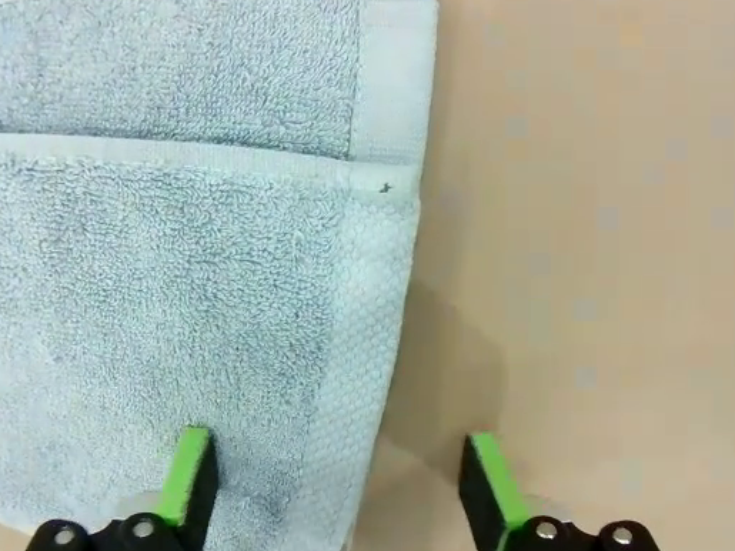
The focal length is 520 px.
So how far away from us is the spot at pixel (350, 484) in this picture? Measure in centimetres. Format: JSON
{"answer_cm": 14.7}
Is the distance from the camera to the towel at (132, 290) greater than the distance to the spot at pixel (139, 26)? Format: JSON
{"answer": true}
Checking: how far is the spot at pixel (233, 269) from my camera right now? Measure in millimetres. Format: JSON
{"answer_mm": 130}
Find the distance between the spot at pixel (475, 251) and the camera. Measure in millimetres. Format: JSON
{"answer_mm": 128}
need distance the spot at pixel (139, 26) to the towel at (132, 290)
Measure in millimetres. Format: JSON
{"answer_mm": 71}
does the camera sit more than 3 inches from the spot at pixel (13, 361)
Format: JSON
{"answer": true}
